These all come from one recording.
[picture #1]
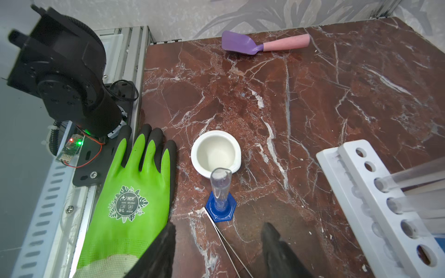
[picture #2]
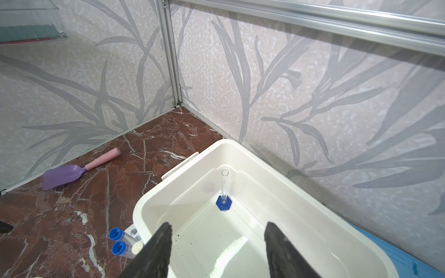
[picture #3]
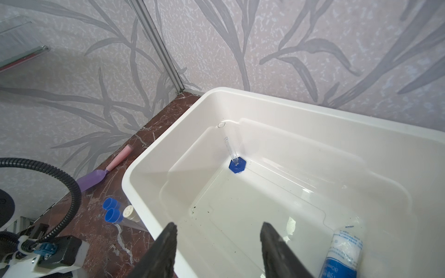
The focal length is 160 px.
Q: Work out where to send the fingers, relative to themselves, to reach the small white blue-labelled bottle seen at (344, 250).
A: 7.1 inches right / 5.5 inches down / 2.6 inches forward.
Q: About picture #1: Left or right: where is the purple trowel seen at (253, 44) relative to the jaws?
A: Right.
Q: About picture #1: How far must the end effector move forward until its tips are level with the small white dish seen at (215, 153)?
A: 6.1 inches.
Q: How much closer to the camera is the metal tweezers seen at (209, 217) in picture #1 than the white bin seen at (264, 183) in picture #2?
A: 4.8 inches.
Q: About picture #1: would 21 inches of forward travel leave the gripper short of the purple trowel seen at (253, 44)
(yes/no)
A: No.
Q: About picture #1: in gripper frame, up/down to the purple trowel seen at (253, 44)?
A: 4.4 inches up.
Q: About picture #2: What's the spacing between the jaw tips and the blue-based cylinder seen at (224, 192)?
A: 13.0 inches.
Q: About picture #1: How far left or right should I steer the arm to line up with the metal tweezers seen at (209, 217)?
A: 0.3 inches left.
